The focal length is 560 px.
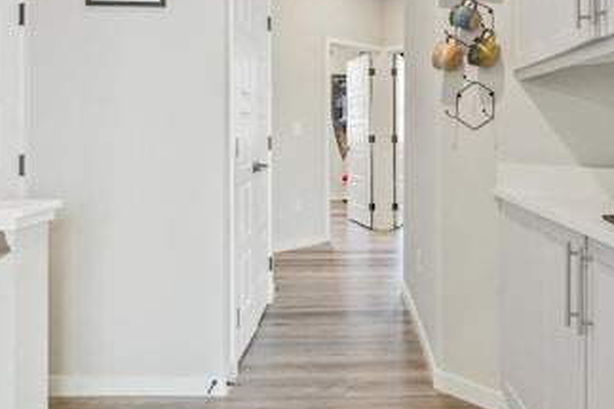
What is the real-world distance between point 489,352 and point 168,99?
179cm

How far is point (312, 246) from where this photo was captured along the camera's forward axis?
563 centimetres

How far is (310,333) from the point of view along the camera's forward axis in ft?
10.9

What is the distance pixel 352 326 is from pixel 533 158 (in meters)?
1.63

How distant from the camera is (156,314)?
2.70 m

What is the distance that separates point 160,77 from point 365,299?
210 cm

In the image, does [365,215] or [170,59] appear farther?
[365,215]

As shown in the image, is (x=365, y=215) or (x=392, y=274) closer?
(x=392, y=274)

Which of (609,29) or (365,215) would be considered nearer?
(609,29)

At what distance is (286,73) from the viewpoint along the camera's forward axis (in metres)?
5.39

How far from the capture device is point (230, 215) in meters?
2.73

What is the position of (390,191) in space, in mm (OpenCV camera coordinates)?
(993, -175, 6523)

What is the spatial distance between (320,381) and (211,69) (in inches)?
59.9

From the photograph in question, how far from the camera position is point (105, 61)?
257 cm

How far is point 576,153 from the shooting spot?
7.07 feet

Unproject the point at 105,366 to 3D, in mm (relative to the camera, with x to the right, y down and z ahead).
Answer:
(-888, 705, 2732)

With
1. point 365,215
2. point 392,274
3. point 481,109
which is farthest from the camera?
point 365,215

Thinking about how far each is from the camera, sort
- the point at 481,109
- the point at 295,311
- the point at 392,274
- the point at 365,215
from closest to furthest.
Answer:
the point at 481,109 < the point at 295,311 < the point at 392,274 < the point at 365,215

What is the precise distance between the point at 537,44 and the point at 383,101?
4520mm

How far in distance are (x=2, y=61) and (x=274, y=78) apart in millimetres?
3078

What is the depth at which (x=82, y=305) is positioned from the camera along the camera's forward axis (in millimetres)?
2701

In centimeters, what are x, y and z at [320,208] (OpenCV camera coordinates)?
(15, 2, 573)

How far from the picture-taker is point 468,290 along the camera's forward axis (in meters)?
2.43
